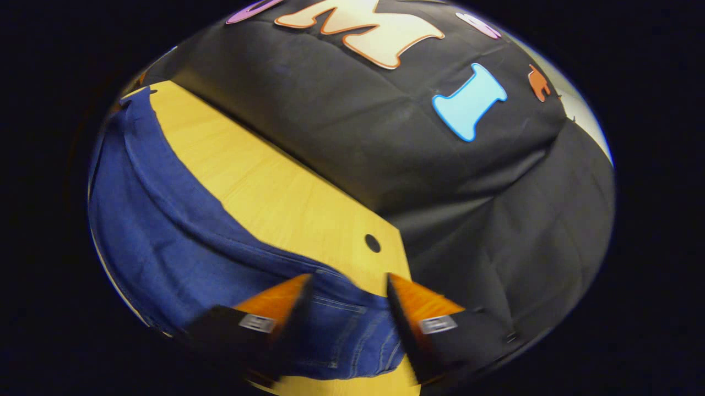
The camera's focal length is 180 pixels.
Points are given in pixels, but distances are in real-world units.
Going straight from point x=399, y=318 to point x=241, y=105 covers 63.4 cm.
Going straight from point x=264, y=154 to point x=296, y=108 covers 16.9 cm.
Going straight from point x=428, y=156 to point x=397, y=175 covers 12.5 cm.
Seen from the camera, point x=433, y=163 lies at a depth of 51.5 cm.
